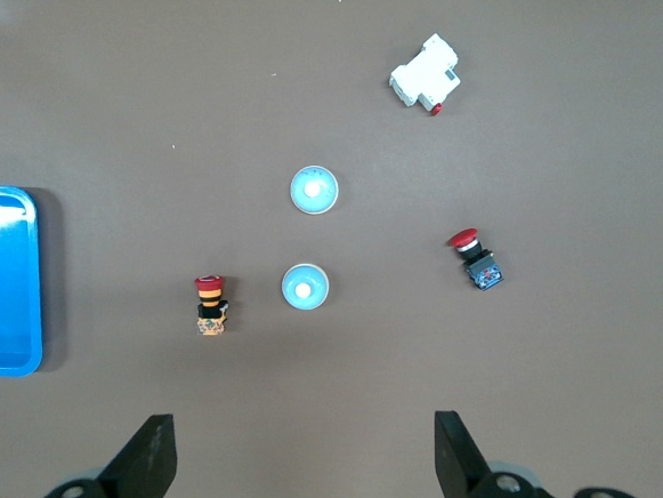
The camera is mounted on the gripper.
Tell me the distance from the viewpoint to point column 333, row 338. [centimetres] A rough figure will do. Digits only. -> 62
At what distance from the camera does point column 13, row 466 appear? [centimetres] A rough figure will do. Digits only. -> 66
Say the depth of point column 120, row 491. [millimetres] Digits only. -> 112
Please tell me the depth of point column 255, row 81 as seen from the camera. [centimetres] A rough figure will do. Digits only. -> 59
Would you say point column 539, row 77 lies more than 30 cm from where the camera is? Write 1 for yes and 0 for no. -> 1
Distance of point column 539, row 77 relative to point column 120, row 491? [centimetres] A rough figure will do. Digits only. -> 63
